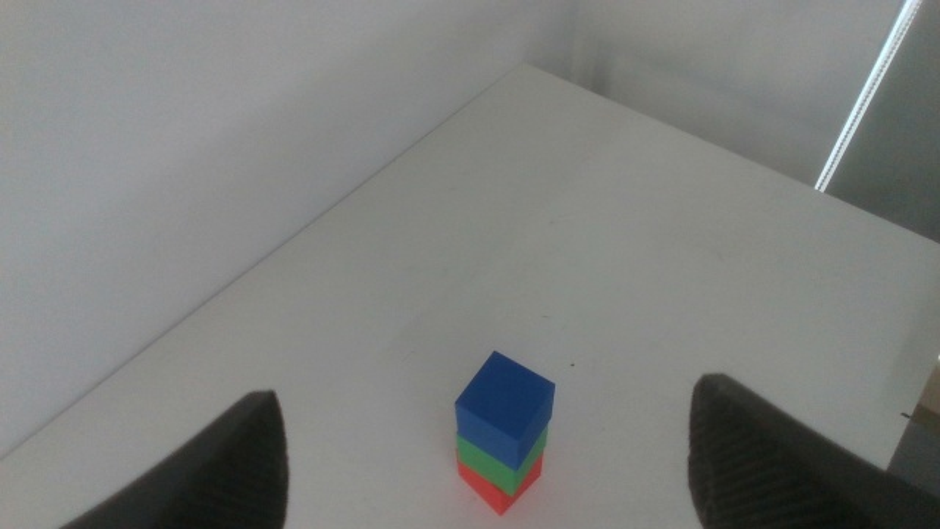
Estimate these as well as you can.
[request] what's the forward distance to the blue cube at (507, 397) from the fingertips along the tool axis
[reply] 11.4 inches
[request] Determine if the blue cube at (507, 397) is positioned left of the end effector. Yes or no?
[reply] no
